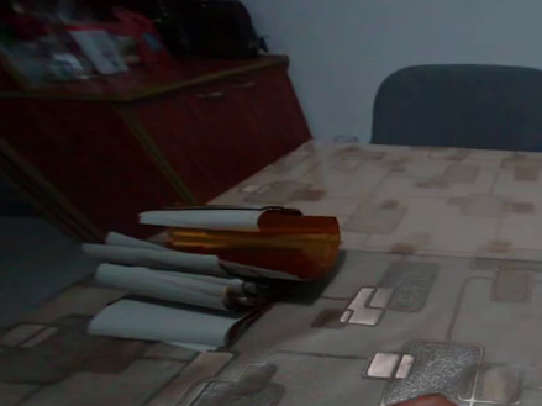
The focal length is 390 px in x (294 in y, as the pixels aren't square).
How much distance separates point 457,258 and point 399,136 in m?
0.451

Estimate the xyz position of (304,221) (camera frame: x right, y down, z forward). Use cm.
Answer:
(2.6, 2.4, 44.8)

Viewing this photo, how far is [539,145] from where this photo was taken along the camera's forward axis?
62.6cm

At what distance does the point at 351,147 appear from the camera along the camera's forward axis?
31.40 inches

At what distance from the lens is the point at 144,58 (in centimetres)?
184.3

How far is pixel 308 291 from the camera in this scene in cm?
41.6

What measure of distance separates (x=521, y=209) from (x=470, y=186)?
10.7 cm

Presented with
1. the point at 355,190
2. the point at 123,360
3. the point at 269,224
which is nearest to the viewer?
the point at 123,360

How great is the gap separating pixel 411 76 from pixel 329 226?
19.41 inches

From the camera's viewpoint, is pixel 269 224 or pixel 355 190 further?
pixel 355 190

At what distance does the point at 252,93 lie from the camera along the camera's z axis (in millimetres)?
1680

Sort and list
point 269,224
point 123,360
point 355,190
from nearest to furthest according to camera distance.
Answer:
point 123,360 → point 269,224 → point 355,190

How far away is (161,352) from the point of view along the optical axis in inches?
15.54

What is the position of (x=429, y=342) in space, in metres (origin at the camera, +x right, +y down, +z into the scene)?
(0.109, 0.151, 0.302)

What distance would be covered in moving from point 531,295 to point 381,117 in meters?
0.614

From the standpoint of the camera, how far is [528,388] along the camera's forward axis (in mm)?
225

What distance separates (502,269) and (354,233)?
0.645ft

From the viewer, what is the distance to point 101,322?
447 mm

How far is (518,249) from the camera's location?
379 mm

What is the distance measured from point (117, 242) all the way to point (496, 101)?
0.596 meters

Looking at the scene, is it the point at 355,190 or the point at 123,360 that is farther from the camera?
the point at 355,190

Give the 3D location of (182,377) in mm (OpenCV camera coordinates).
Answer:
(-65, 176, 360)
